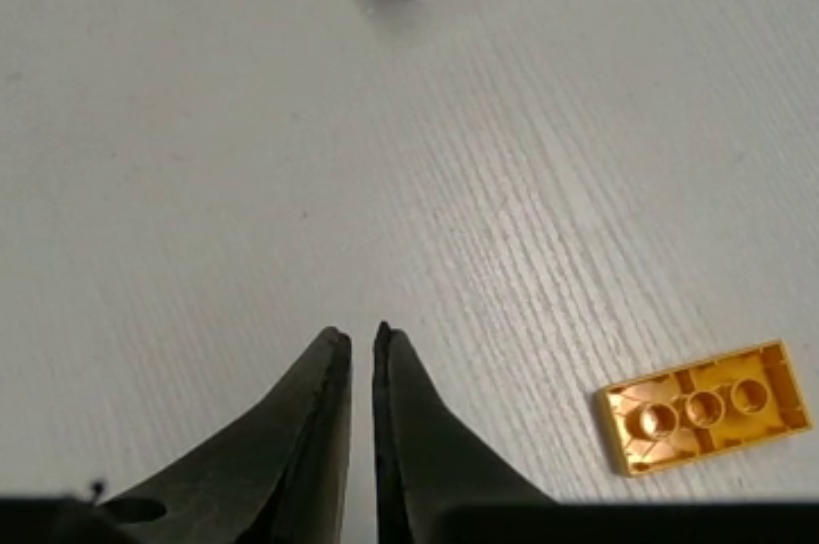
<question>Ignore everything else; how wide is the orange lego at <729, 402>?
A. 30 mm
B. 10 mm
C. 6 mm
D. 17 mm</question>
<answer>A. 30 mm</answer>
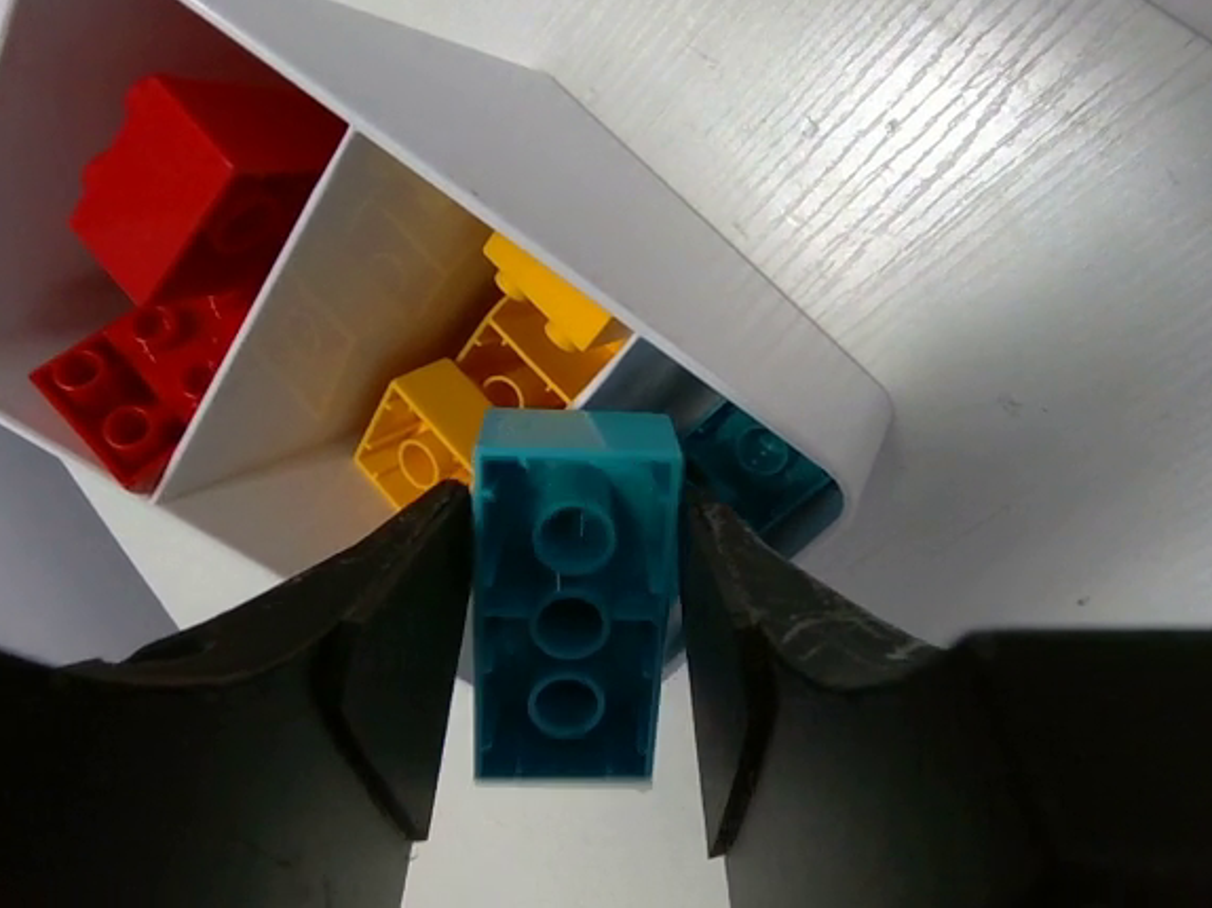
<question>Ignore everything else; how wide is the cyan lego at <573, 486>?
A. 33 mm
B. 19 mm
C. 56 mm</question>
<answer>A. 33 mm</answer>
